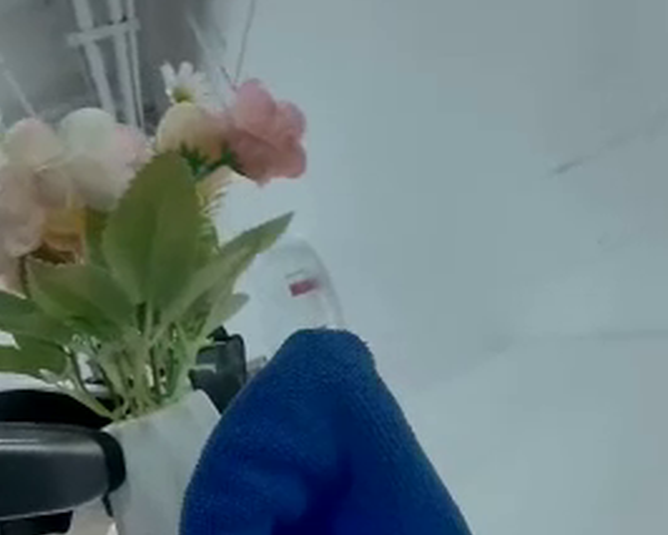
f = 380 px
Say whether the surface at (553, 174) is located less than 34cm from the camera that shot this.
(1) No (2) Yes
(1) No
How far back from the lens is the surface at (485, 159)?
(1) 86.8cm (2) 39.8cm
(1) 86.8cm
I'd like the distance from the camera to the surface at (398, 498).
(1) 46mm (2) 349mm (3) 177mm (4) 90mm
(4) 90mm
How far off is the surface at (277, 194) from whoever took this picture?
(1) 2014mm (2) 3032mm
(1) 2014mm
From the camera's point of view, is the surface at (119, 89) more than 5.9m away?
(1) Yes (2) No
(2) No
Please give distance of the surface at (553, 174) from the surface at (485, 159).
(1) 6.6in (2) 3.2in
(1) 6.6in
